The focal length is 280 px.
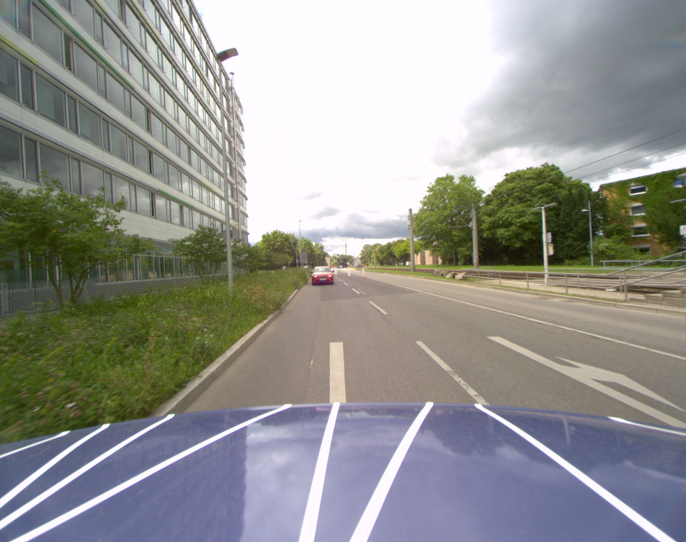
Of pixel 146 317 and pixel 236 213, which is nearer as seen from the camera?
pixel 146 317

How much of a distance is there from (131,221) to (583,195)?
49034 millimetres

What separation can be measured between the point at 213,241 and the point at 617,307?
16725mm

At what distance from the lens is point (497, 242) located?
1891 inches

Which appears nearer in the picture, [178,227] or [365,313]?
[365,313]

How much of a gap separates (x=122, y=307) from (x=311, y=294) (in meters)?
9.46

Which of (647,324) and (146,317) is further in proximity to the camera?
(647,324)

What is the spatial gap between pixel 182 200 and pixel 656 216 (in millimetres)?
44398

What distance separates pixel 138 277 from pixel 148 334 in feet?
60.3

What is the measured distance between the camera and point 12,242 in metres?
5.45

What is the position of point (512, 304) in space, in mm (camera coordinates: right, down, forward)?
(6441, 1293, 10730)

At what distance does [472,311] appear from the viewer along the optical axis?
9429 mm

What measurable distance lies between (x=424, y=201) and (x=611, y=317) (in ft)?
168

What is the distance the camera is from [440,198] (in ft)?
172

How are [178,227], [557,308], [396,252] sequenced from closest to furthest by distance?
[557,308]
[178,227]
[396,252]

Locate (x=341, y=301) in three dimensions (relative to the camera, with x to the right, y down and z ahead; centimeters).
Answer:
(-8, 143, 1281)

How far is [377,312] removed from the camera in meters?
9.76

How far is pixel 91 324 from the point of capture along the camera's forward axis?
6.07 metres

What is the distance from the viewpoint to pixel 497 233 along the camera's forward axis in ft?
138

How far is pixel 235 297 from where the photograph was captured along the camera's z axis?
715 centimetres

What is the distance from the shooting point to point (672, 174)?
107 feet

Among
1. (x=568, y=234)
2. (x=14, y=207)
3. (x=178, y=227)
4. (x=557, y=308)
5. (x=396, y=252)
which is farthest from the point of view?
(x=396, y=252)

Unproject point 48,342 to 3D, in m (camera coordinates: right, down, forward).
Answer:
(-5.23, 1.27, 4.80)
